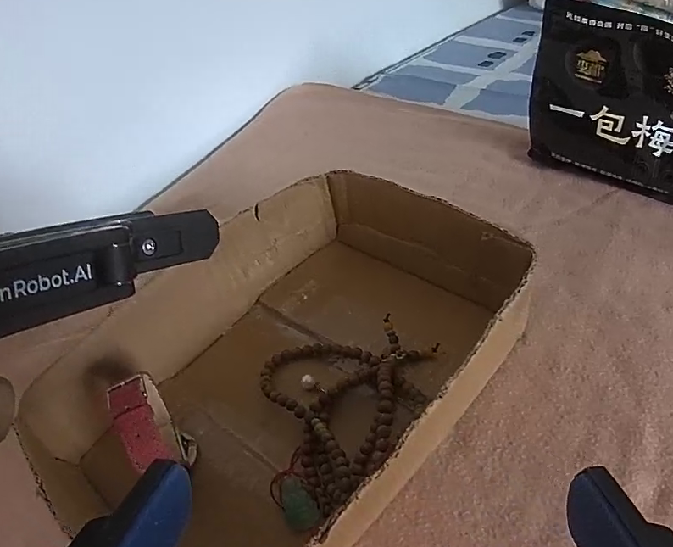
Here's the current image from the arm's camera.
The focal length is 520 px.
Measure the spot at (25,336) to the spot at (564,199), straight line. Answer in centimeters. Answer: 45.7 centimeters
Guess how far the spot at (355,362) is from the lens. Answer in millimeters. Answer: 301 millimeters
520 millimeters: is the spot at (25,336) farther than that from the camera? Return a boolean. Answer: false
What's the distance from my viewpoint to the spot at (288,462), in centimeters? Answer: 25.8 centimeters
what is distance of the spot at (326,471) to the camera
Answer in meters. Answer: 0.245 meters
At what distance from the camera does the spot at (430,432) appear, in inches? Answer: 8.9 inches
